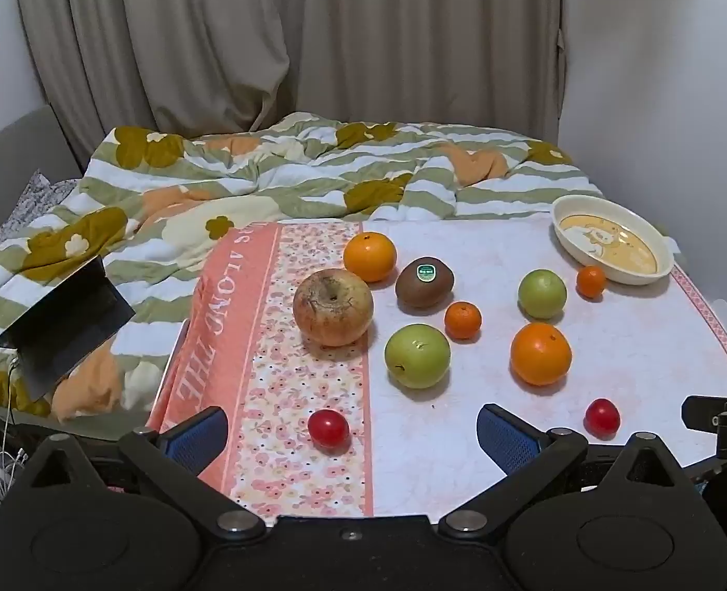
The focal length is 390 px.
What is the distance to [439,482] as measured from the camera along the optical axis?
0.854ft

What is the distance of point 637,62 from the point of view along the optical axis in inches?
31.44

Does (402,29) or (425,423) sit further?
(402,29)

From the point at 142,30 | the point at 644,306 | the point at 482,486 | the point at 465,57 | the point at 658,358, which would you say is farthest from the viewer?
the point at 465,57

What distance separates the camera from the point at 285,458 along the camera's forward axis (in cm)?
27.8

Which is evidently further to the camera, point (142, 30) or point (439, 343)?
point (142, 30)

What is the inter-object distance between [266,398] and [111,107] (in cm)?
156.5

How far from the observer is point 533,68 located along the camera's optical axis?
1.307 metres

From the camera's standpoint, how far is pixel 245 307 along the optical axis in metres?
0.405

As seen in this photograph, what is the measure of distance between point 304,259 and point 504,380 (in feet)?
0.886

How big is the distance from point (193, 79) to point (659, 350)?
1549mm

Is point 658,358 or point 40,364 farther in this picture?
point 40,364

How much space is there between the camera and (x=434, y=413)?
0.307 meters

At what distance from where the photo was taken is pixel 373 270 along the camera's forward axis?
41.0cm

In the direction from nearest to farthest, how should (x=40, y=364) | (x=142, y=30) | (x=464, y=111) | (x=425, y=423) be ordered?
1. (x=425, y=423)
2. (x=40, y=364)
3. (x=142, y=30)
4. (x=464, y=111)

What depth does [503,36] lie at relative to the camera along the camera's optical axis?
124.1 centimetres

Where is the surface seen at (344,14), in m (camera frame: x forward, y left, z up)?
(1.187, 0.061, 1.067)

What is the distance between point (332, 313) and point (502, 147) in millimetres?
1066

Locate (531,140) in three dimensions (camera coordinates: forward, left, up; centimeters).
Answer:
(125.0, -61.6, 57.5)

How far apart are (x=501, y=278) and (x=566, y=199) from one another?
0.215 meters

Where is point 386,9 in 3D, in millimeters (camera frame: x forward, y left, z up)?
(1174, -94, 1085)

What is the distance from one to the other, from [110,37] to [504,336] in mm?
1657

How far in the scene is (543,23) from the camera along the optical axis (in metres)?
1.140
